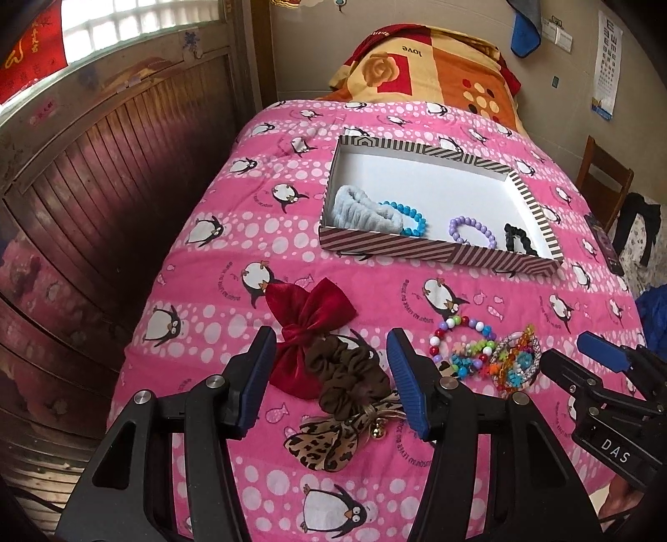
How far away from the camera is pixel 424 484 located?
14.5cm

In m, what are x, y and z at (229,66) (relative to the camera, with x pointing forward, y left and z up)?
(0.467, 0.262, 0.538)

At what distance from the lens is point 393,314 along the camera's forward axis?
0.781ft

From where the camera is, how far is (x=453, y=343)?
0.722ft

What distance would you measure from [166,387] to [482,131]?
724 mm

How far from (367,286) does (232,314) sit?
0.446 ft

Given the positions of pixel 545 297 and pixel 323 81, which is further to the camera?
pixel 323 81

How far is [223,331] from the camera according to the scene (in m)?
0.224

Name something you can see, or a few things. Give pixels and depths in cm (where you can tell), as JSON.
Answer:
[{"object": "wooden chair", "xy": [602, 194]}, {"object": "wooden panelled wall", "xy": [83, 188]}, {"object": "leopard bow", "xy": [329, 437]}, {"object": "grey scrunchie", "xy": [361, 207], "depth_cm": 25.3}, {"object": "striped tray", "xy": [388, 246], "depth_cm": 26.3}, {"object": "brown scrunchie", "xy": [345, 379], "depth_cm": 17.7}]

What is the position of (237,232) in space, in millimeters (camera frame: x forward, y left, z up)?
(296, 112, 50)

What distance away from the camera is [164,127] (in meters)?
0.344

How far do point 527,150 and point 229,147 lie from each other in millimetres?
790

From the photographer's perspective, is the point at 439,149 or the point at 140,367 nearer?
the point at 140,367

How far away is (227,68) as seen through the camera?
0.471 metres

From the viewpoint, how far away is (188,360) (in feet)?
0.668

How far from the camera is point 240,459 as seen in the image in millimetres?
158

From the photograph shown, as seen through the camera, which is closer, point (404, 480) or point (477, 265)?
point (404, 480)

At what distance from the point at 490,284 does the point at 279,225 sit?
0.262 meters
